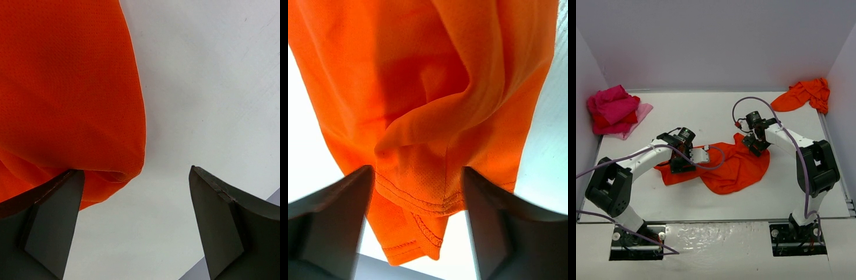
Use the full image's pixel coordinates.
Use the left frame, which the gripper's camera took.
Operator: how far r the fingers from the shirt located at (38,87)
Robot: 3.0in.
